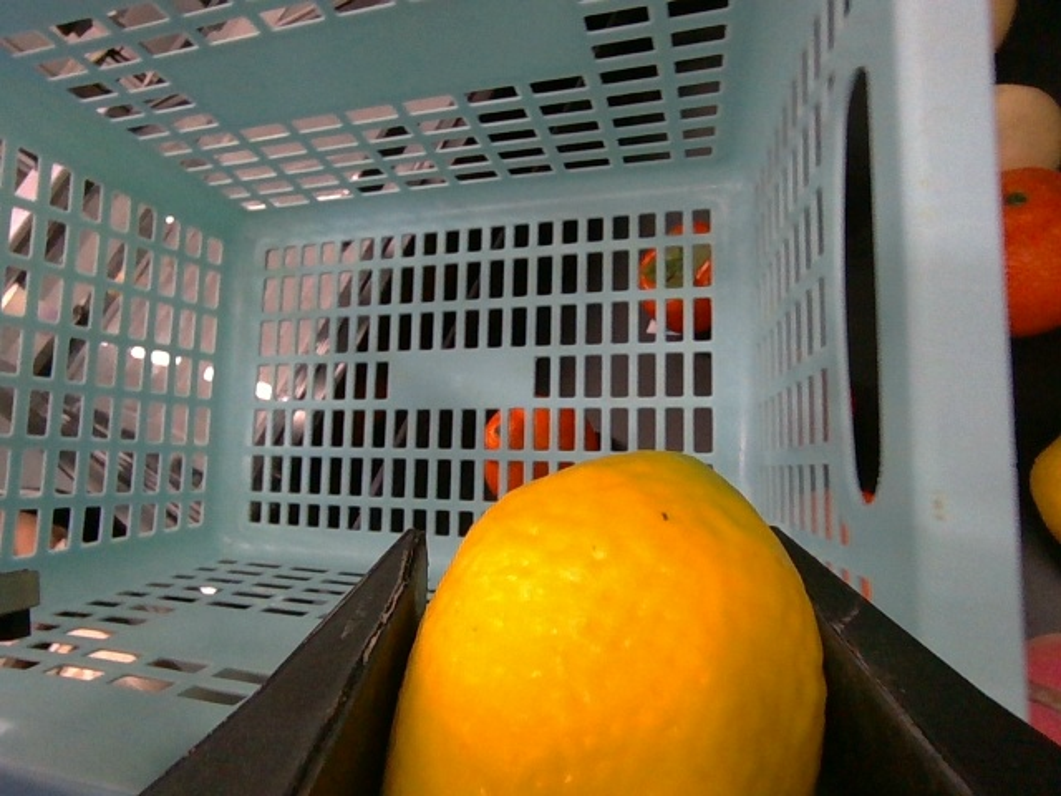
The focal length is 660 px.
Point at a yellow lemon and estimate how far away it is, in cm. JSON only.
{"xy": [614, 630], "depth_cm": 6.4}
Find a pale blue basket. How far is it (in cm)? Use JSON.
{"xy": [499, 332], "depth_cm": 37.2}
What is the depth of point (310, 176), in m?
0.367
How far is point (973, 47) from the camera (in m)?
0.129
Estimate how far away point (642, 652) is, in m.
0.063
